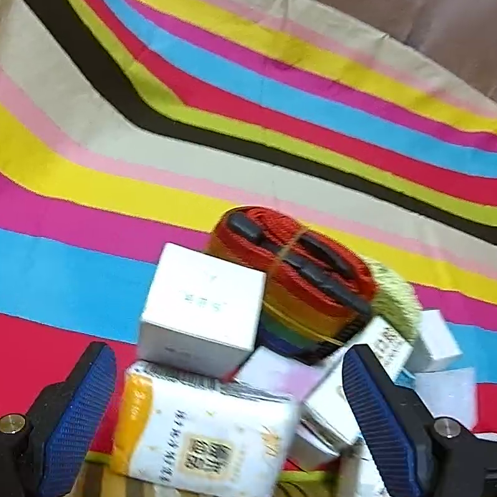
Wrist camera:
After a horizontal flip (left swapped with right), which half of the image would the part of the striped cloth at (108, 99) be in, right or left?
right
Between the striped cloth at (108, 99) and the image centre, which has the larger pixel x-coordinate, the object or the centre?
the centre
